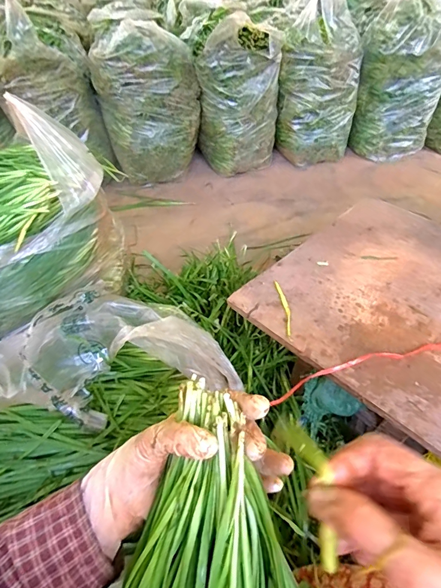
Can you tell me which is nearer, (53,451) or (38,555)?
(38,555)

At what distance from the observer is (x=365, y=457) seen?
202 millimetres

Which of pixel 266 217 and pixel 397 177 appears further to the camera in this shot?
pixel 397 177

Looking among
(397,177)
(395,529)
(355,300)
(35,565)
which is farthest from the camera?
(397,177)

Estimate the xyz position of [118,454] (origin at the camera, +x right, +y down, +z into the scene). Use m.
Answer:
(-0.083, 0.131, 0.303)

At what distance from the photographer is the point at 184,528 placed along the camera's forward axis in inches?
10.37

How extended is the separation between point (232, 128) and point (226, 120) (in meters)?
0.033

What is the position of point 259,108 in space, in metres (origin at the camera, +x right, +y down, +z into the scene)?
(0.138, -0.664, 1.325)

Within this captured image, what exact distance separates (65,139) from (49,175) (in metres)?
0.087

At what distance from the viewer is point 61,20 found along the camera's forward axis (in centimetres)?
144.6

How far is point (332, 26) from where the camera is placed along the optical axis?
4.179ft

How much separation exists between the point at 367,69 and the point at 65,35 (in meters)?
1.099

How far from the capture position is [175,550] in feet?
0.858

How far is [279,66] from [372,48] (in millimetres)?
352

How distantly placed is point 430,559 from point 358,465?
5.2 cm

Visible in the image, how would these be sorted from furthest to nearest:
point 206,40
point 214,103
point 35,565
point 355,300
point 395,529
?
point 214,103, point 206,40, point 355,300, point 35,565, point 395,529

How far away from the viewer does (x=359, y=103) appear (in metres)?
1.442

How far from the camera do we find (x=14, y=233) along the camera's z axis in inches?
21.38

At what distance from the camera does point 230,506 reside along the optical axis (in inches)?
9.80

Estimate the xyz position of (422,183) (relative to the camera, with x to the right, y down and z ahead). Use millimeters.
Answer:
(815, -445, 1490)

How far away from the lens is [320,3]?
1220 millimetres

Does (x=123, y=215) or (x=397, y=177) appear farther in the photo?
(x=397, y=177)

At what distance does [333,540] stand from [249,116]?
137.4cm
